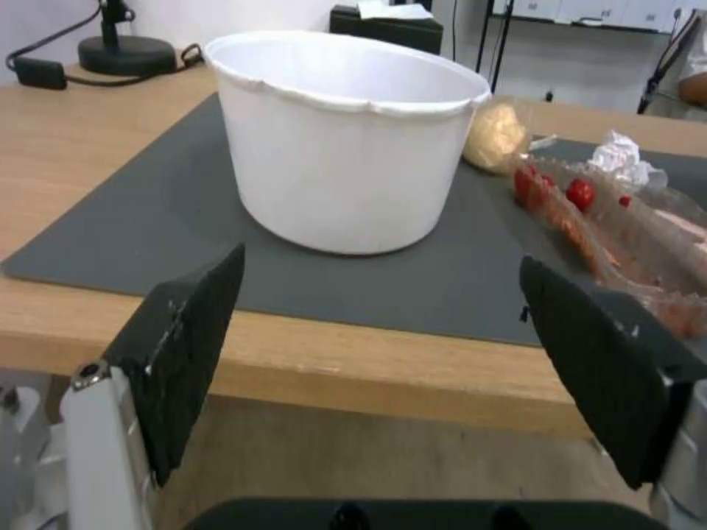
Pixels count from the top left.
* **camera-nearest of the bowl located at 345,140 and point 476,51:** The bowl located at 345,140.
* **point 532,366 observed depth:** 21.8 centimeters.
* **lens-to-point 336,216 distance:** 25.2 centimeters.
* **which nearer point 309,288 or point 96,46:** Point 309,288.
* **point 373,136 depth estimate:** 22.0 centimeters.
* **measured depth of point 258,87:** 21.4 centimeters.
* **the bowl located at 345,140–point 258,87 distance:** 5.7 centimeters.
